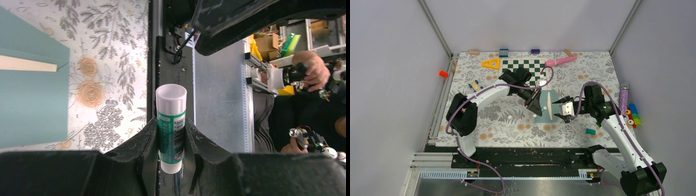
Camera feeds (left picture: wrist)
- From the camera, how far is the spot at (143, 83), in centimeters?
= 34.5
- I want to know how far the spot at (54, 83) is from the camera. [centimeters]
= 23.1
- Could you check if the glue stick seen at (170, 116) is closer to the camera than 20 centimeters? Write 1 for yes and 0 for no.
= 1
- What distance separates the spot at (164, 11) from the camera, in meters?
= 0.393
